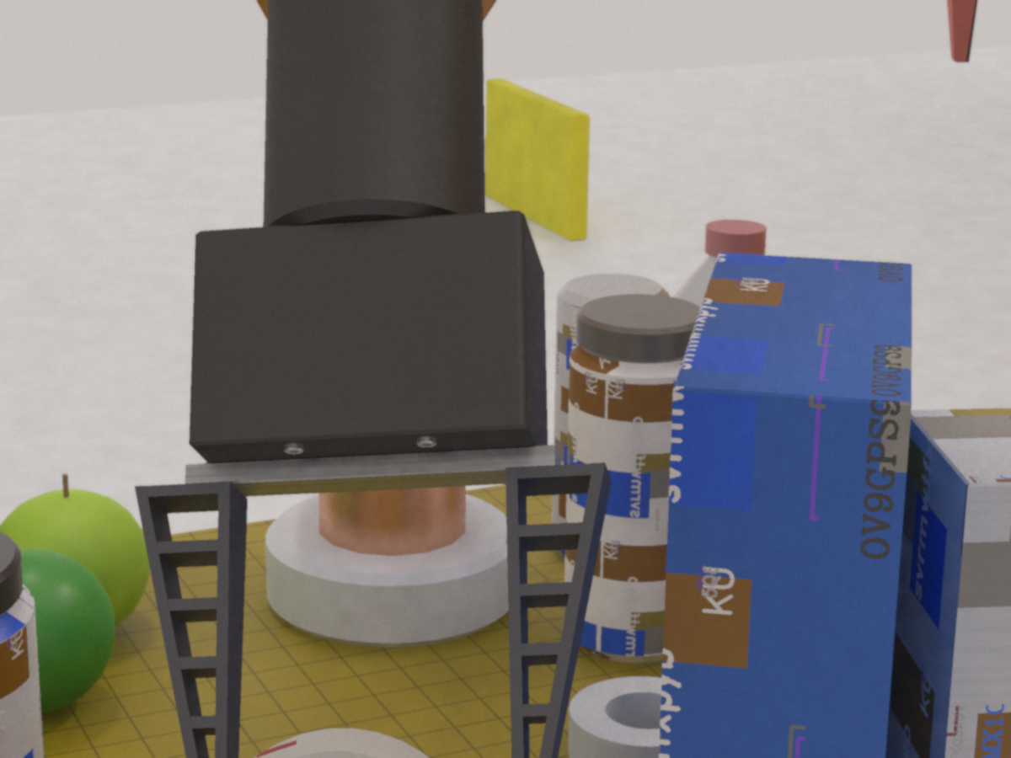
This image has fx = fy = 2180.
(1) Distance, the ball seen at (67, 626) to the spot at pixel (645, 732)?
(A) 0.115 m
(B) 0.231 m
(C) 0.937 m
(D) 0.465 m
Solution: (B)
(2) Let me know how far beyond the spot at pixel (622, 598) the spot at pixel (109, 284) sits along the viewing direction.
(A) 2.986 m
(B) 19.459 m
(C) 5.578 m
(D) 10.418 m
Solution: (A)
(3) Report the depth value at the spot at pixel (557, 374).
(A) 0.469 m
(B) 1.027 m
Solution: (B)
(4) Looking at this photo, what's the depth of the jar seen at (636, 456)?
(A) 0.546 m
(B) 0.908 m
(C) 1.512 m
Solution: (B)
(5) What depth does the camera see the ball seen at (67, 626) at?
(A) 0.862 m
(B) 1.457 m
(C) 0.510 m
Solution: (A)
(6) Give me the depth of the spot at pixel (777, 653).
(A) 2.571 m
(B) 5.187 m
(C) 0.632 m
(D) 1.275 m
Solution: (C)
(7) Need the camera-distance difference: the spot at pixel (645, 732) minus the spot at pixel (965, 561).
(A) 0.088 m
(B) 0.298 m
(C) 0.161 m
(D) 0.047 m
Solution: (C)
